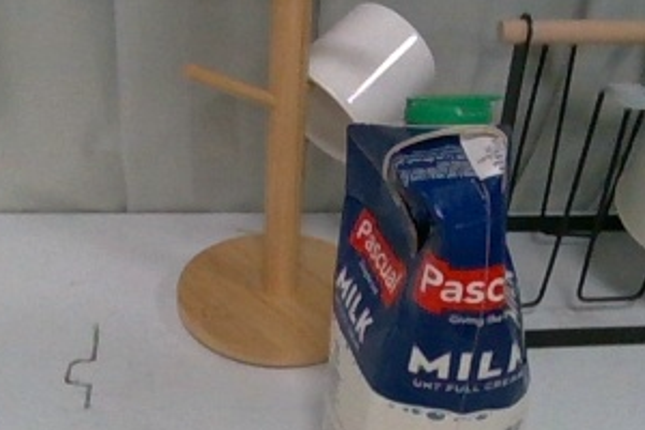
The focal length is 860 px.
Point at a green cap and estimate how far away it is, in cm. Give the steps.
Location: (428, 110)
Edges: (407, 110), (493, 110)
Size in the image = 493 - 407 = 86 px
Real size ≈ 3.0 cm
Depth = focal length * real size / size in the image = 860 * 3.0 / 86 = 30.0 cm
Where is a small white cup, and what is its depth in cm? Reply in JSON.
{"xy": [370, 61], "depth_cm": 46.5}
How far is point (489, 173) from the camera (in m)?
0.270
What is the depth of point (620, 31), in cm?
47.2
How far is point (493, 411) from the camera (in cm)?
30.4
